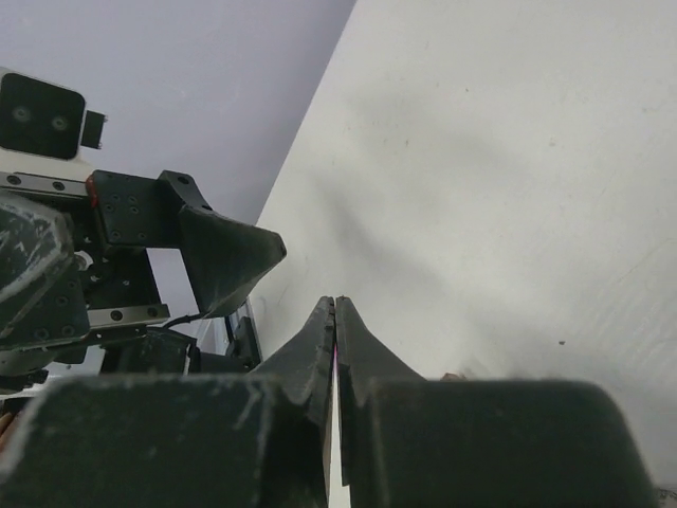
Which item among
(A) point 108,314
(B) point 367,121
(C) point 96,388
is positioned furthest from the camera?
(B) point 367,121

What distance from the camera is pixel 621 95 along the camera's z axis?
0.182m

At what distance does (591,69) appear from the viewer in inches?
7.85

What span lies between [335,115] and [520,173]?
29.9 centimetres

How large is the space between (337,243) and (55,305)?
235 millimetres

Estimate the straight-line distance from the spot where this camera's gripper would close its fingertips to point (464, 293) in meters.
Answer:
0.108

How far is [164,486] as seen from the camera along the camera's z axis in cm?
2.9

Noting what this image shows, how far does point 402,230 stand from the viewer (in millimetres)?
298

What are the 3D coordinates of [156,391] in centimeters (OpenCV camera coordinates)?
(-1.5, 1.1, 3.3)

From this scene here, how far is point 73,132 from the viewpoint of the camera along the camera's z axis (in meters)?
0.240

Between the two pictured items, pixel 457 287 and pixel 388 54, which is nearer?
pixel 457 287

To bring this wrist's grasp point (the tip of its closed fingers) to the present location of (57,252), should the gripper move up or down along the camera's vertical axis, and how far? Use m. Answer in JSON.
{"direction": "up", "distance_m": 0.019}

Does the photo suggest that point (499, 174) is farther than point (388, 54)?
No

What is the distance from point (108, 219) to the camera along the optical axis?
0.225 meters

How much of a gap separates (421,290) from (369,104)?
0.224 metres

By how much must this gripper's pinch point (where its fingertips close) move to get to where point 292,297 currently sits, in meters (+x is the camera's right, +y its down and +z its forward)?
(-0.048, 0.025, 0.282)

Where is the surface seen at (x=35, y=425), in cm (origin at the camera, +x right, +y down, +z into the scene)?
(-2.4, 1.3, 3.2)

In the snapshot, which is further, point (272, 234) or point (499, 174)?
point (499, 174)

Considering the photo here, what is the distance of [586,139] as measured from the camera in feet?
0.629

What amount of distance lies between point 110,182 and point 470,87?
0.237 metres

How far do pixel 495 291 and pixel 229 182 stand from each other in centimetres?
53.8

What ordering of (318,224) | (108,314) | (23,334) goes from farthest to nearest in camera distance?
(318,224), (108,314), (23,334)

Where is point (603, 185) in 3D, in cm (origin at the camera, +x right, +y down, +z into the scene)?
(11.5, -3.1, 17.8)

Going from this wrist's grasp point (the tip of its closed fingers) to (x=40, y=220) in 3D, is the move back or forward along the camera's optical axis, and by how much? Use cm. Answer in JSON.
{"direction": "back", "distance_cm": 2.2}

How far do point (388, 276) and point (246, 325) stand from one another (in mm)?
271

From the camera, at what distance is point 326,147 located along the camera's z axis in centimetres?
47.3

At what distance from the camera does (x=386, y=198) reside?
0.329 meters
